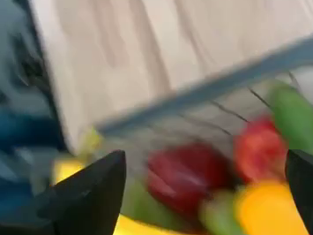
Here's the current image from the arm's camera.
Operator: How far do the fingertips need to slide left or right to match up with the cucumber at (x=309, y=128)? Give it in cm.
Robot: right: 7.9 centimeters
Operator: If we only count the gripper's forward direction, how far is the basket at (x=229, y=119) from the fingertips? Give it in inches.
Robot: 8.0 inches
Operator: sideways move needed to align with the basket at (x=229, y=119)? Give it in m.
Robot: right: 0.048 meters
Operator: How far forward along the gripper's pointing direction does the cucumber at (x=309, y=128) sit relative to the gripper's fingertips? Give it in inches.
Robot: 3.2 inches
